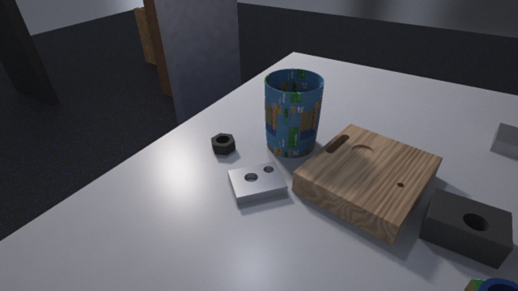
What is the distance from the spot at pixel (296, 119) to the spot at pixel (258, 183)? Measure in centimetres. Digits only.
9.7
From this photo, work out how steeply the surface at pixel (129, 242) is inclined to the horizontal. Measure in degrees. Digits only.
0
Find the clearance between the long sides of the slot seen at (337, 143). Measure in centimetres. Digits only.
1.2
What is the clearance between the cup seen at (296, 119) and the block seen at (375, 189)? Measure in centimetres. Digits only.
2.4
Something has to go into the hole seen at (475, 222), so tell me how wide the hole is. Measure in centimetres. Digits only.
2.3
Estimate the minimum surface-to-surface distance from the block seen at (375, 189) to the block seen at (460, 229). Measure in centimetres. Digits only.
0.9
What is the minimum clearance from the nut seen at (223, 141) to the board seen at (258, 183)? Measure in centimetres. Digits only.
4.8
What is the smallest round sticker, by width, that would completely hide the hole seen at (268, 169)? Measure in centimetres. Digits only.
1.4
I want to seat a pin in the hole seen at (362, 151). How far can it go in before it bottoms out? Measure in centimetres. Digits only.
0.3
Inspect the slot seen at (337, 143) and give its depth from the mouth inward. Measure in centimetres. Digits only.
1.9
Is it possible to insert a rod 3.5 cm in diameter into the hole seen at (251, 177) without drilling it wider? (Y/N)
N.
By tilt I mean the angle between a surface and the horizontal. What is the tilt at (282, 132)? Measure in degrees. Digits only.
88
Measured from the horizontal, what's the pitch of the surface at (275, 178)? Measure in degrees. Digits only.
0
